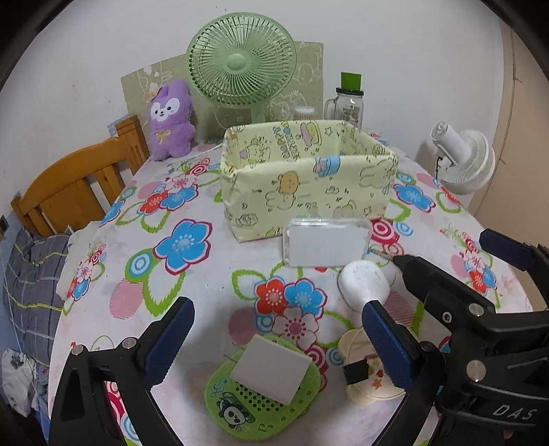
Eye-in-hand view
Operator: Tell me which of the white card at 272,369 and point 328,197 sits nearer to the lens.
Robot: white card at 272,369
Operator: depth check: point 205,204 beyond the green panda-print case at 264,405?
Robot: Yes
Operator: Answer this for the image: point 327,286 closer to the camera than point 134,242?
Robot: Yes
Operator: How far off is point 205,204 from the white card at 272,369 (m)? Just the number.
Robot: 0.263
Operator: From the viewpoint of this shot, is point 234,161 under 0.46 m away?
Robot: Yes
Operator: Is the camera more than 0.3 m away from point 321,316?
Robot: No
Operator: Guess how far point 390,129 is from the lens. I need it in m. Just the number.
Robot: 0.614
